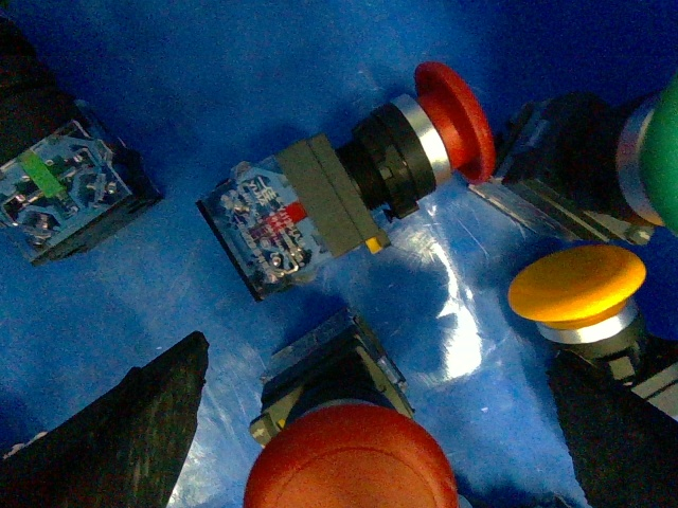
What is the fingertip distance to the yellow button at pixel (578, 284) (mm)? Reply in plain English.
The distance separating the yellow button at pixel (578, 284) from the fingertips is 64mm.
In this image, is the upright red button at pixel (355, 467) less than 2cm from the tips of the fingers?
nope
